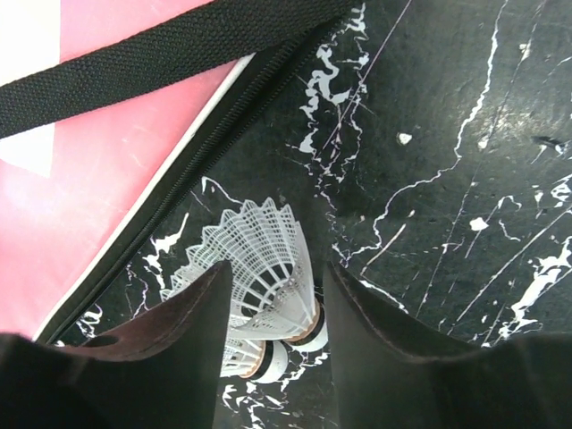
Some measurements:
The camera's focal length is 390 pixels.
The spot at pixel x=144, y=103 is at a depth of 143 millimeters.
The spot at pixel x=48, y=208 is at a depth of 189 millimeters.
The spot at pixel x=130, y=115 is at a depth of 148 millimeters.
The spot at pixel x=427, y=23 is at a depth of 120 millimeters.
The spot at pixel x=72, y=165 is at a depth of 169 millimeters.
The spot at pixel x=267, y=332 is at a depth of 169 millimeters.
